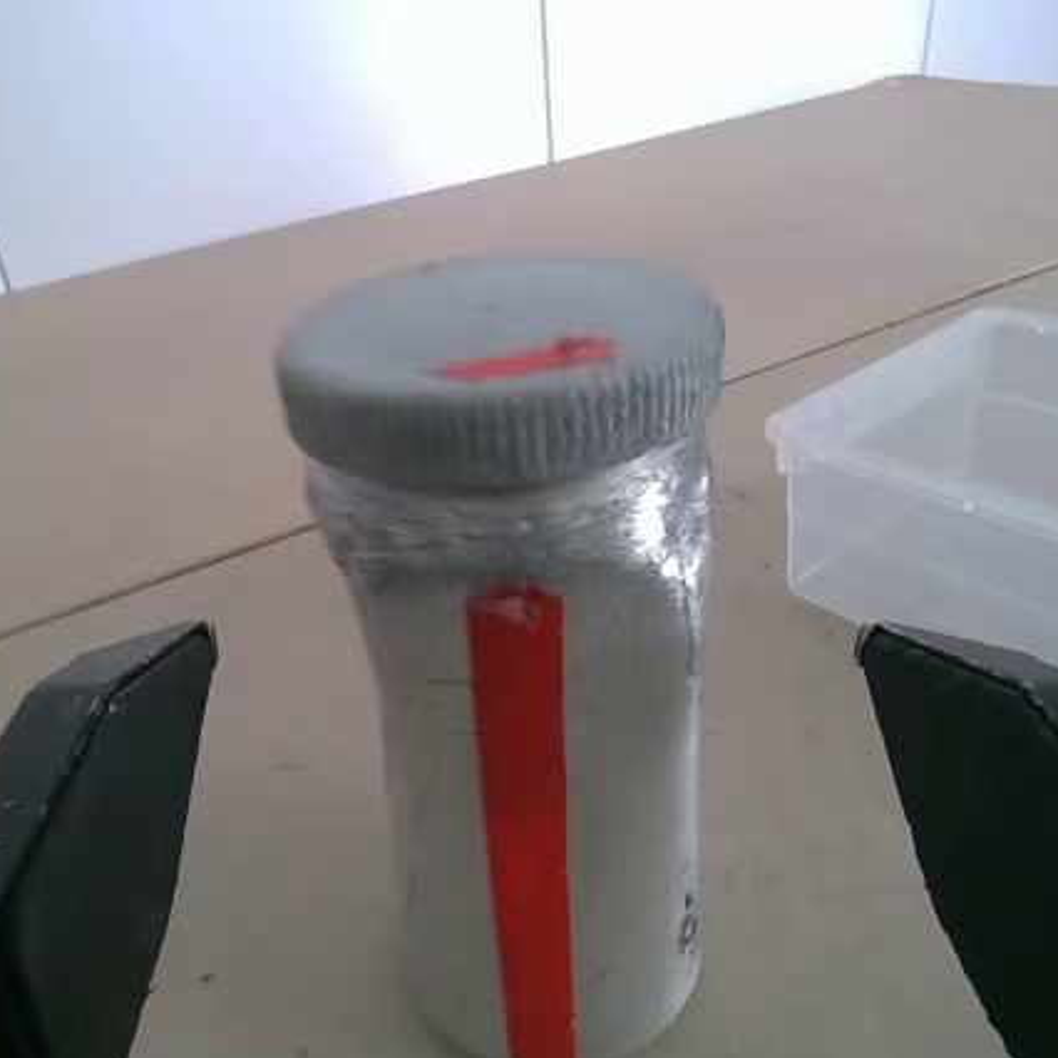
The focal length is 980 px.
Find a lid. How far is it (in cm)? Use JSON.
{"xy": [483, 371], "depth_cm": 9.9}
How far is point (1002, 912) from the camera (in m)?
0.077
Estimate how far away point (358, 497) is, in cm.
10.5
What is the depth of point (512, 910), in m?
0.132
